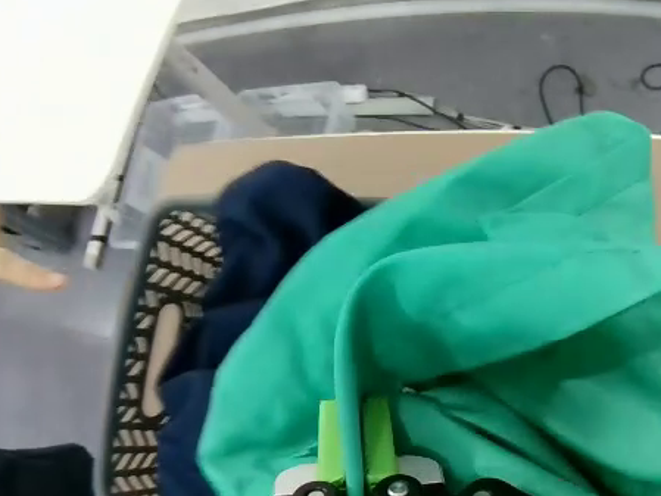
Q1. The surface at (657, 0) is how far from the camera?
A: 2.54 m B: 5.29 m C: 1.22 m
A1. C

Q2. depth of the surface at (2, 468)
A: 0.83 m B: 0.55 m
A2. B

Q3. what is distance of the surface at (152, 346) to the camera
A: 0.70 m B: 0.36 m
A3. B

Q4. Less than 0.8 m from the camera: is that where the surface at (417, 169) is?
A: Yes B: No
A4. A

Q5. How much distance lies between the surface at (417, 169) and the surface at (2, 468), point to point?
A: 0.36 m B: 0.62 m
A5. B

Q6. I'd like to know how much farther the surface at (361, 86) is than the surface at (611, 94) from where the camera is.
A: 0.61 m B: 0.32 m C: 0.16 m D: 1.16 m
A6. B

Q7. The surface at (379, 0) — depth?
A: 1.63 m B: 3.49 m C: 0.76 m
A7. A

